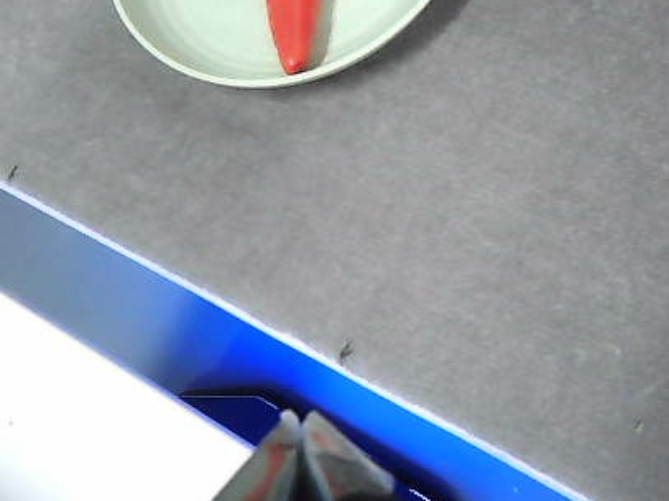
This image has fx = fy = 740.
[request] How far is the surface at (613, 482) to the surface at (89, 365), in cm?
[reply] 25.3
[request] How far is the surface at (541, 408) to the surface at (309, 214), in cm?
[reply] 14.2
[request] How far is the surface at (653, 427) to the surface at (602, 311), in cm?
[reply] 5.2
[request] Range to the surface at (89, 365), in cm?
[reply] 37.4
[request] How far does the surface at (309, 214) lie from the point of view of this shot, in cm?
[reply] 37.1
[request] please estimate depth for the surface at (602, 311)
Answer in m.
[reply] 0.326
